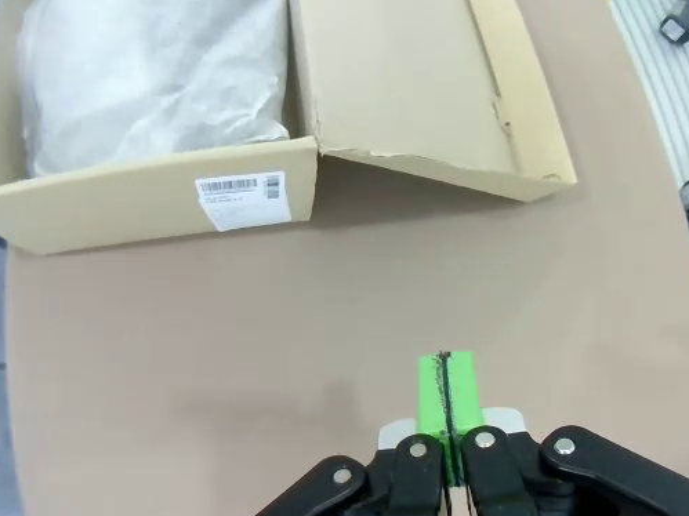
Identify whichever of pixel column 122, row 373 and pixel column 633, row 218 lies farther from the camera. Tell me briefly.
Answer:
Probably pixel column 633, row 218.
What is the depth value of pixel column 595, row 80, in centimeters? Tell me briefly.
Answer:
Somewhere near 43.7 centimetres.
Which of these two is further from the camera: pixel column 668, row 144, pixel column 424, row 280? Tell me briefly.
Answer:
Farther: pixel column 668, row 144
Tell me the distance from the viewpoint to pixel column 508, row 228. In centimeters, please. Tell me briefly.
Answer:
38.3 centimetres or so.
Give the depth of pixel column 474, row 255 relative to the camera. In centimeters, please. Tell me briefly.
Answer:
Depth: 37.3 centimetres.
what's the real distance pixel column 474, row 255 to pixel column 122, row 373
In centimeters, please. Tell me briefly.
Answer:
Just about 27.2 centimetres.
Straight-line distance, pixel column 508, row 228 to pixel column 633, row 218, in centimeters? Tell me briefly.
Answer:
Close to 13.3 centimetres.
